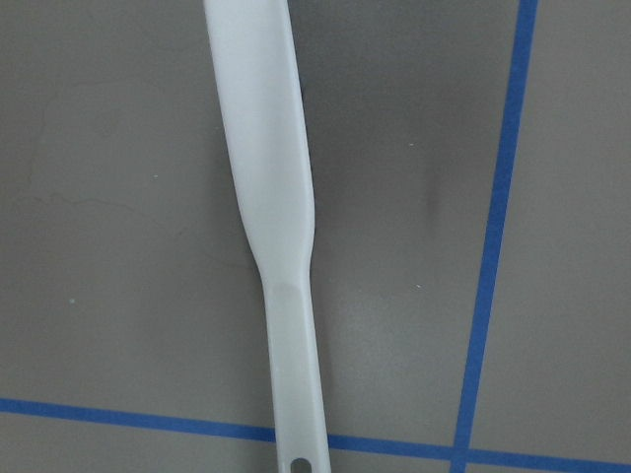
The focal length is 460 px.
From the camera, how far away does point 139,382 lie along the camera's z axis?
299 mm

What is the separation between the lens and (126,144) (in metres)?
0.275

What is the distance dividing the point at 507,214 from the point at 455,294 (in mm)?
57

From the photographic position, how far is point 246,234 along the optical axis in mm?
258

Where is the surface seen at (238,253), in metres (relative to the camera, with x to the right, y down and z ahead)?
(-0.049, 0.012, 0.283)

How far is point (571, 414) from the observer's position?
0.943 feet

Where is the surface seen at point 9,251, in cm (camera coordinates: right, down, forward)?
(-19.6, 1.1, 29.0)

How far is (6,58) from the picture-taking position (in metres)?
0.270

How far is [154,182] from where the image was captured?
0.912ft

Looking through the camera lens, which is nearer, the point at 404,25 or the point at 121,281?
the point at 404,25

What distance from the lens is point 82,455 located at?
31.0 cm

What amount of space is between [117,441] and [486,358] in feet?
0.818

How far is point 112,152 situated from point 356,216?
152 millimetres

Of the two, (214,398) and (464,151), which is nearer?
(464,151)

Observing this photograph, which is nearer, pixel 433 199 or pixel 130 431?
pixel 433 199

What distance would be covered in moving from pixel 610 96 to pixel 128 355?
331 mm

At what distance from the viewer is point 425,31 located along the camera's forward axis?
25.6 cm

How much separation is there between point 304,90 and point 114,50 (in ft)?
0.372

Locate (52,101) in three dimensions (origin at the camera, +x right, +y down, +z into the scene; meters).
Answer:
(-0.159, -0.080, 0.273)

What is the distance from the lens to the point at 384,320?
0.284m

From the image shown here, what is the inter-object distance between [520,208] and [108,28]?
26.3cm
